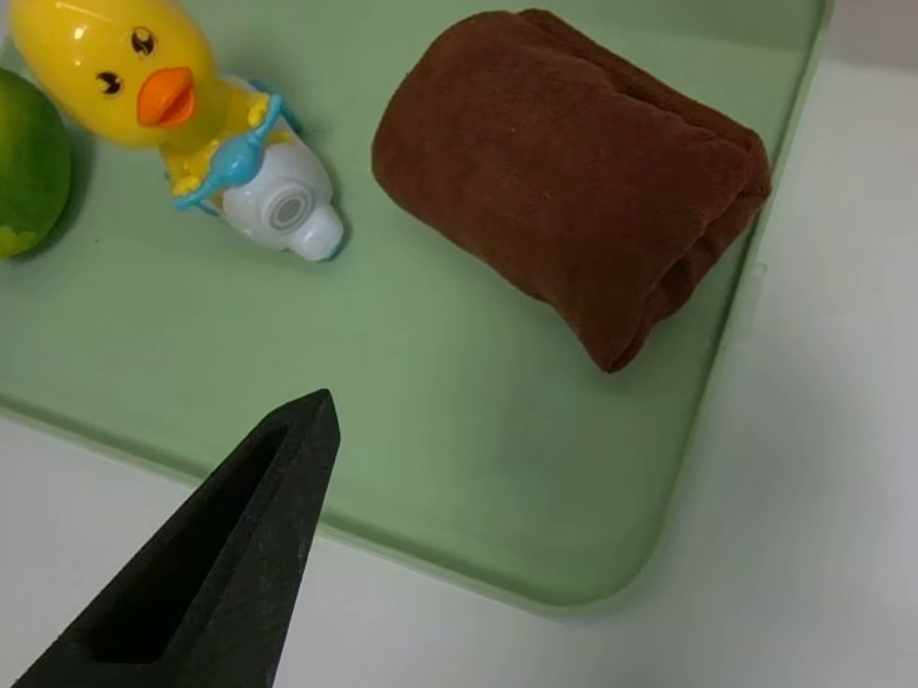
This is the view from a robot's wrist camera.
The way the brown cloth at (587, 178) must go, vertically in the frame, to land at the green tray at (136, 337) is down.
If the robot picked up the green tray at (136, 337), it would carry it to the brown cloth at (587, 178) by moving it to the right in the frame.
